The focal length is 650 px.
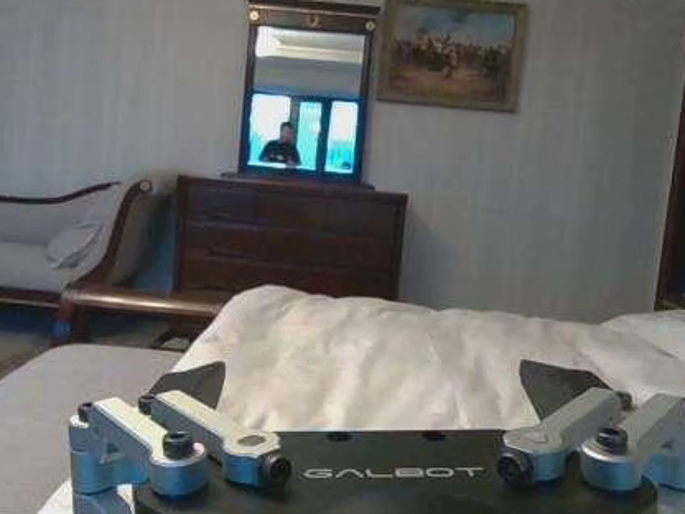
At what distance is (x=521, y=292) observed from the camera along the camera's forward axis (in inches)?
145.40

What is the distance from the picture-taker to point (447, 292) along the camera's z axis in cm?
369.1

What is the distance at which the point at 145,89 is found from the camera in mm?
3514

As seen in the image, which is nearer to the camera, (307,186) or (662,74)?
(307,186)

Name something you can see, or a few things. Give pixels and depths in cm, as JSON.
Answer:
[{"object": "bed", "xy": [466, 364], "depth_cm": 124.5}]

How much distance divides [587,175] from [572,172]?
0.086 metres

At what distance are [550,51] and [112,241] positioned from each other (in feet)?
8.179

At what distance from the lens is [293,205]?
315.8cm

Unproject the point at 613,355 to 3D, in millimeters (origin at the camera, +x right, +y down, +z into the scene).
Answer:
(580, 209, 1406)

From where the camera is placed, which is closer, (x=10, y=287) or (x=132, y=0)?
(x=10, y=287)

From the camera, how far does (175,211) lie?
3.343m

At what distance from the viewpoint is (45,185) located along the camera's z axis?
3.574m

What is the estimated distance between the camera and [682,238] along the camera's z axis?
352.1 centimetres

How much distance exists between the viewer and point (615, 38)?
3.517 metres

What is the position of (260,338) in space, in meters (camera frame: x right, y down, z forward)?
(-0.166, 0.165, 1.337)

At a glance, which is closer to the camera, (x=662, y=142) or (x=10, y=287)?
(x=10, y=287)

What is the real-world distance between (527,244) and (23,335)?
8.704 ft

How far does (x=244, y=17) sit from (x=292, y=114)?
586 mm
